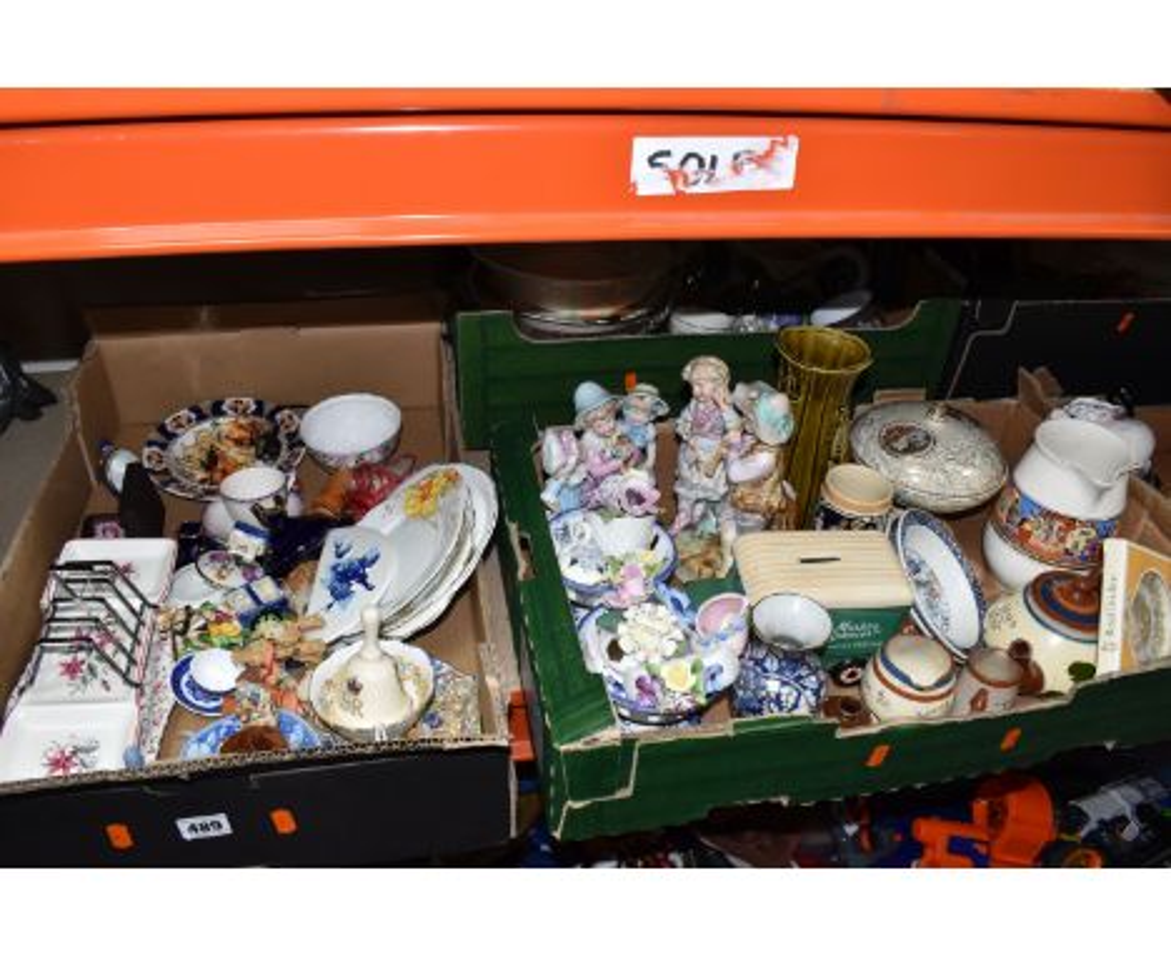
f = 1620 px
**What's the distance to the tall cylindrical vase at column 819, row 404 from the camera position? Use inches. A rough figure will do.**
71 inches

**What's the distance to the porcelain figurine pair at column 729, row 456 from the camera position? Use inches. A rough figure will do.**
68 inches

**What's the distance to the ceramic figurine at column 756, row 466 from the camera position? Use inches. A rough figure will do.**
68 inches

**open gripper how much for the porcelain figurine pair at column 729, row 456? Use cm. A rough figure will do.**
11 centimeters

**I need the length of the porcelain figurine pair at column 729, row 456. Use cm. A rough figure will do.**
22 centimeters

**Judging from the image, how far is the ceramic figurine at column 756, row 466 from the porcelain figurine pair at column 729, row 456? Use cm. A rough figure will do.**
3 centimeters

